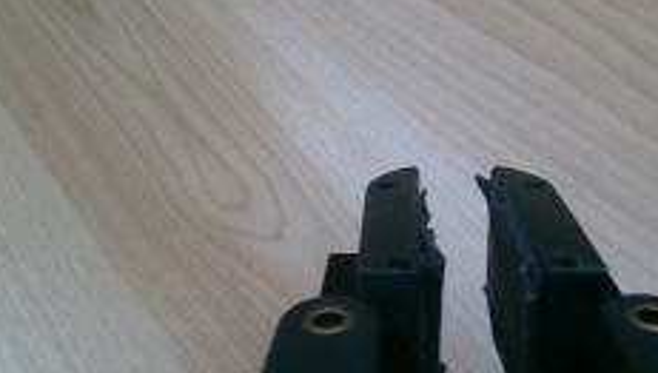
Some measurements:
What's the z-distance of the spot at 542,155 from the camera? About 17.5 cm
In terms of distance from the camera, does the spot at 423,81 exceed the spot at 648,283? Reply YES or NO. YES
What's the z-distance of the spot at 388,311 from the camera? About 7.6 cm
Is the spot at 135,12 nearer than 16 cm to the camera or not? Reply YES or NO. NO
If you stretched a string from the spot at 135,12 straight to the spot at 323,214, how long would it be? About 10.9 cm
How far apart are the spot at 431,192 and the spot at 423,81 in real space, point to point? About 4.3 cm
